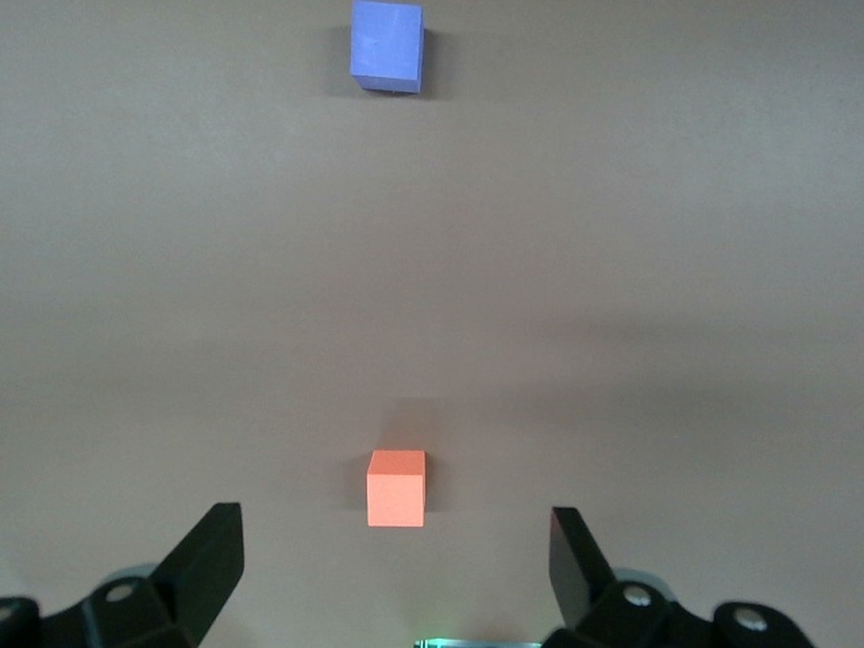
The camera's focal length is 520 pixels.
Query: With 10 centimeters more along my pointing direction, would I still be short of the blue block near [385, 30]?
Result: Yes
Query: If the gripper were to line up with the blue block near [385, 30], would it shift left or right?
Result: Left
Query: Up or down, and how much, to bring the fingers in line with the blue block near [385, 30] in the wrist camera picture?
Result: 28.2 centimeters up
